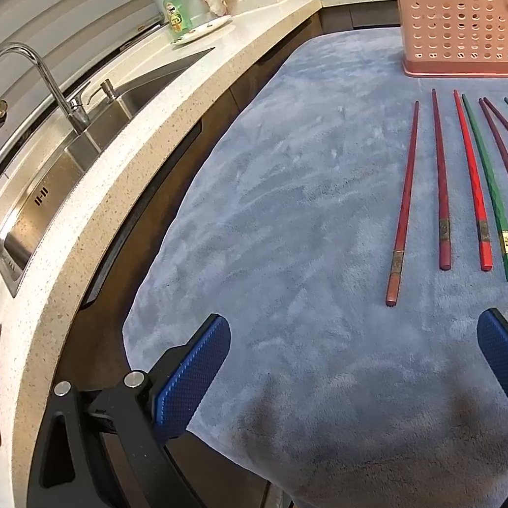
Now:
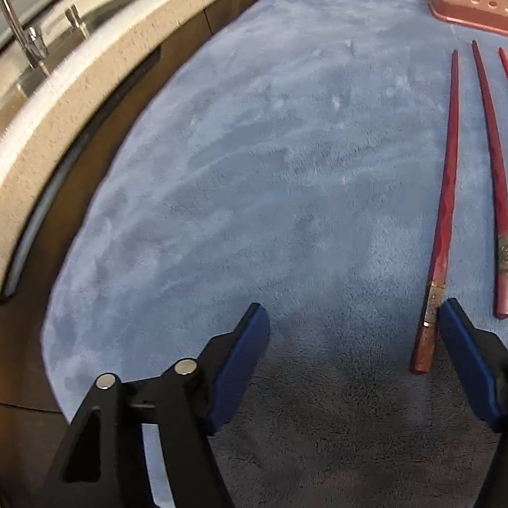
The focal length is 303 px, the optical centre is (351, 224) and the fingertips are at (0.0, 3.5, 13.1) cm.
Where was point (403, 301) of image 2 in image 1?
[377, 264]
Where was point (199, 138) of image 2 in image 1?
[245, 185]
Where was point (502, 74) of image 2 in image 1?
[454, 111]
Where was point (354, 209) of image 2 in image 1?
[346, 216]
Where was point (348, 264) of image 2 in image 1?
[344, 247]
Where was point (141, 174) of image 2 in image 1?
[205, 211]
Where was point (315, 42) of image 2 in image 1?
[317, 110]
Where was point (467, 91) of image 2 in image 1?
[425, 130]
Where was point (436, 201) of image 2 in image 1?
[399, 205]
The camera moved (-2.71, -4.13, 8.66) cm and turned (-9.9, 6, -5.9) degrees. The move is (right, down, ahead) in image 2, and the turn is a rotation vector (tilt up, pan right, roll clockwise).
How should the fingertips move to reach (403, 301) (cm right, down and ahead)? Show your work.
In image 1: (377, 264)
Lens distortion: small
Without the rotation = (377, 264) rotated by (9.9, -6, 5.9) degrees = (344, 212)
Shift in y = 212 − 301 = -89 px
Pixels from centre = 212 − 224 = -12 px
Depth = (focal length × move down − pixels from centre × move ahead) ÷ shift = (303 × (-4.13) − (-12) × 8.66) ÷ (-89) = (-1251.39 − (-103.92)) ÷ (-89) = -1147.47 ÷ (-89) = 12.9 cm
Right of the camera = (x − centre x) × depth ÷ focal length = (403 − 351) × 12.9 ÷ 303 = 2.2 cm
Down from the camera = (y − centre y) × depth ÷ focal length = (301 − 224) × 12.9 ÷ 303 = 3.3 cm
Offset = (right, down, depth) − fingertips = (2.2, 3.3, 12.9) − (0.0, 3.5, 13.1) = (2.2, -0.2, -0.2) cm
Is that point where the fingertips would close? maybe
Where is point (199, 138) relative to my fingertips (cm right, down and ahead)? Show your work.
In image 1: (245, 185)
Lens distortion: too large to triangulate
Depth by eye ≈ 17.7 cm
Right of the camera ≈ -10.0 cm
Down from the camera ≈ -5.7 cm
Offset = (right, down, depth) − fingertips = (-10.0, -5.7, 17.7) − (0.0, 3.5, 13.1) = (-10.0, -9.2, 4.6) cm
Is that point where the fingertips would close? no
